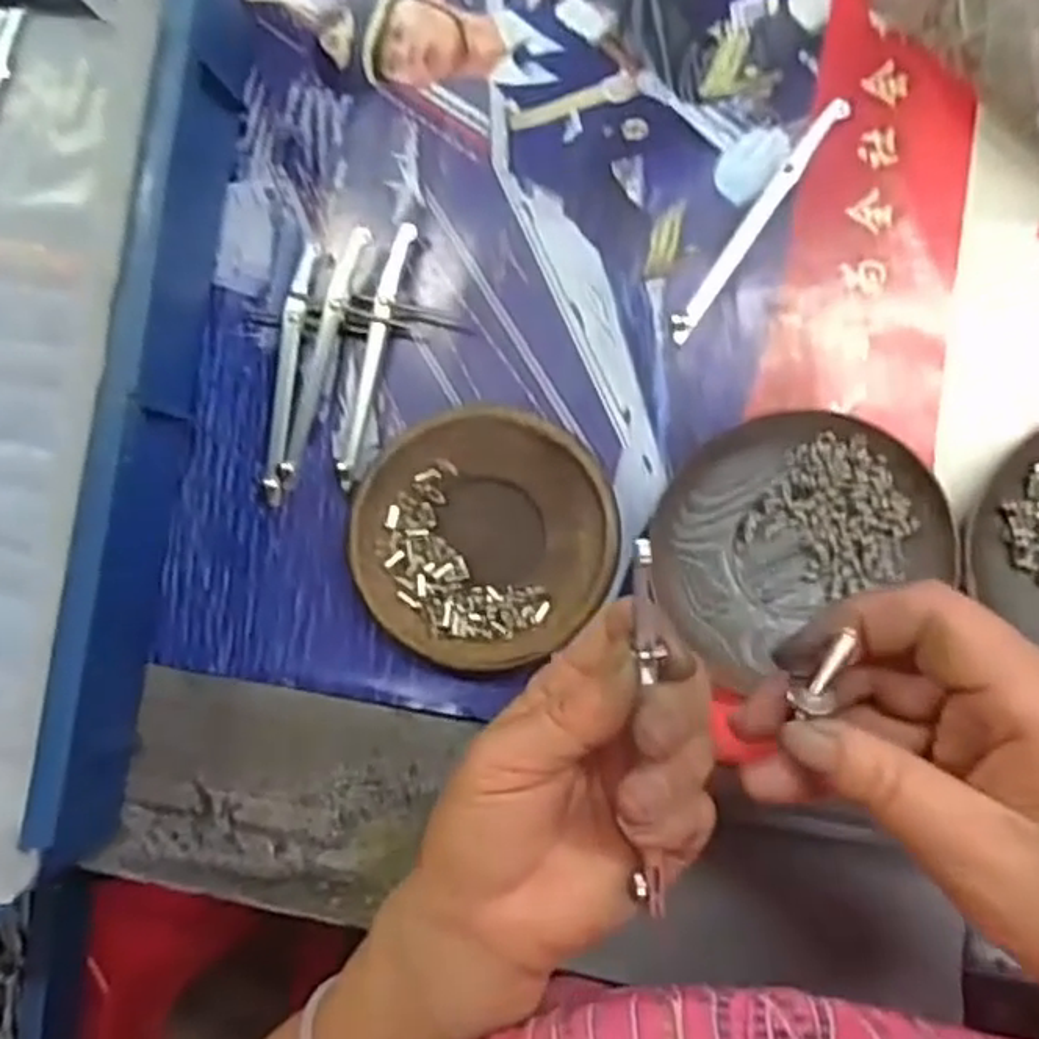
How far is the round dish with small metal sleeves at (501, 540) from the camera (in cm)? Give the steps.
Edges: (346, 540), (620, 540)
Actual span ≈ 11.9 cm
Apparent span = 620 − 346 = 274 px
Focal length ≈ 930 px
Depth = focal length × actual span / apparent span = 930 × 11.9 / 274 = 40.4 cm
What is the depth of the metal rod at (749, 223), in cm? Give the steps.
Edges: (845, 100), (671, 339)
Actual span ≈ 12.7 cm
Apparent span = √((845 − 671)² + (339 − 100)²) = 296 px
Depth = focal length × actual span / apparent span = 930 × 12.7 / 296 = 39.9 cm
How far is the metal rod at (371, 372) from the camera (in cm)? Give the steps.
Edges: (408, 221), (341, 486)
Actual span ≈ 12.4 cm
Apparent span = √((408 − 341)² + (486 − 221)²) = 273 px
Depth = focal length × actual span / apparent span = 930 × 12.4 / 273 = 42.2 cm
